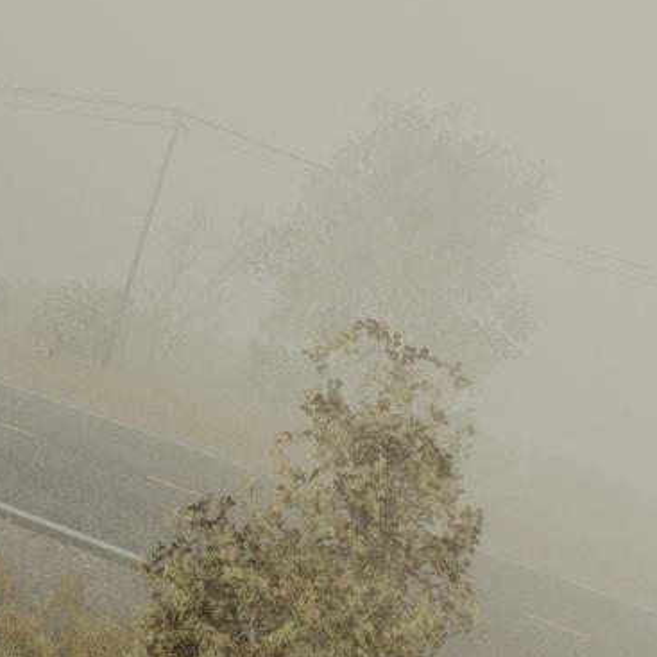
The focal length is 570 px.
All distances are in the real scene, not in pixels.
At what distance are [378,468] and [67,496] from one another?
8562mm

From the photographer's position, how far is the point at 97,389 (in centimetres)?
2140

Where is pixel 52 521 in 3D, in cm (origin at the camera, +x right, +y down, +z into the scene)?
(-588, 408, 1184)

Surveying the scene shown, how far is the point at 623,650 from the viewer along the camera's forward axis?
15070 millimetres

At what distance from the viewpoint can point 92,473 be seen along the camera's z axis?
14.4m

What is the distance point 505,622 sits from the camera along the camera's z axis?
14394 millimetres

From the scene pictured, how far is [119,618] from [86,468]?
5438 mm

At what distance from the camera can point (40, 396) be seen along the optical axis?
743 inches

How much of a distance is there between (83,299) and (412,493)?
19.5 meters

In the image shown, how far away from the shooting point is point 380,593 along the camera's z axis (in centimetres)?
836

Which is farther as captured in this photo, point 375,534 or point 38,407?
point 38,407

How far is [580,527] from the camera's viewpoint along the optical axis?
2444cm

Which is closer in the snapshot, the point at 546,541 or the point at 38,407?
the point at 38,407

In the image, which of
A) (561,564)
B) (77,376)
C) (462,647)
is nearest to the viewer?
(462,647)

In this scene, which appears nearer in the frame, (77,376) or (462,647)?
(462,647)

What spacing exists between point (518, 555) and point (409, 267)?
33.9 ft

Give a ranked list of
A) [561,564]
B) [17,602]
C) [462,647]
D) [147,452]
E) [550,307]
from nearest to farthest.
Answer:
[17,602] → [462,647] → [147,452] → [561,564] → [550,307]

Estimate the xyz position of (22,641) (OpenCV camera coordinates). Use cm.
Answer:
(-476, 483, 871)

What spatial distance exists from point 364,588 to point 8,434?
454 inches

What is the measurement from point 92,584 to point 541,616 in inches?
428

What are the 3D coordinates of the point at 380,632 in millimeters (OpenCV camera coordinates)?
(575, 3689, 7410)
